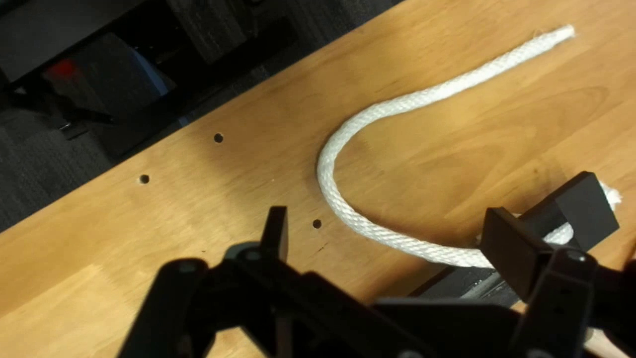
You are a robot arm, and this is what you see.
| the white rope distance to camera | 360 mm |
